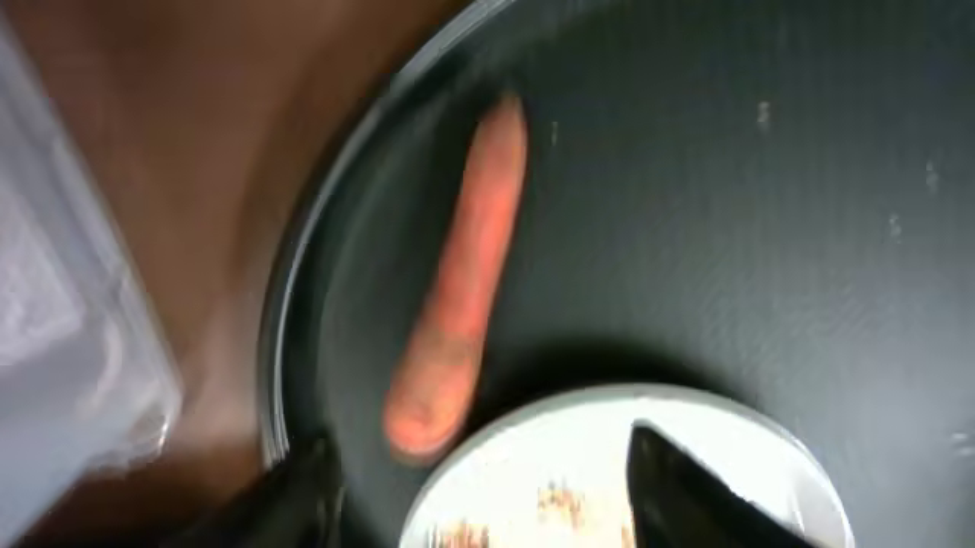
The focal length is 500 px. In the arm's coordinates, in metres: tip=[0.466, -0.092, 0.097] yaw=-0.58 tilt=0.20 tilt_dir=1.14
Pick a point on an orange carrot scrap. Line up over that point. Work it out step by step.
Orange carrot scrap: pixel (463, 274)
Going straight down, the gripper lands at: (493, 309)
Offset right in the picture ~ -0.010 m
Offset up in the picture ~ 0.014 m
Picture right, in the arm's axes = (cos(yaw), sin(yaw)) = (cos(-0.58), sin(-0.58)) = (0.836, -0.548)
Picture up, in the arm's axes = (-sin(yaw), cos(yaw)) = (0.548, 0.836)
Move = offset right * picture right + offset up * picture up = -0.010 * (0.836, -0.548) + 0.014 * (0.548, 0.836) = (-0.001, 0.017) m
Goal = tip + move = (0.466, -0.092) + (-0.001, 0.017) = (0.465, -0.075) m
Length of the move = sqrt((-0.001)**2 + 0.017**2) = 0.017 m
Already lined up (within 0.02 m)? 0.017 < 0.02, so yes
